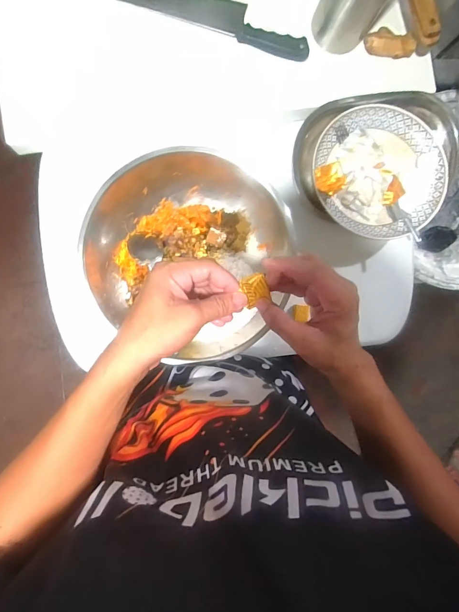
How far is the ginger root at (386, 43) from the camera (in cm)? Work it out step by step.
Edges: (363, 39), (416, 47)
Actual size ≈ 8.6 cm
Apparent size = √((416 - 363)² + (47 - 39)²) = 54 px
Focal length ≈ 360 px
Depth = focal length · actual size / apparent size = 360 · 8.6 / 54 = 57.3 cm
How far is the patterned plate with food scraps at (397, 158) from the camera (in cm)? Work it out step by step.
Edges: (313, 171), (449, 171)
Actual size ≈ 22.8 cm
Apparent size = 449 - 313 = 136 px
Depth = focal length · actual size / apparent size = 360 · 22.8 / 136 = 60.4 cm
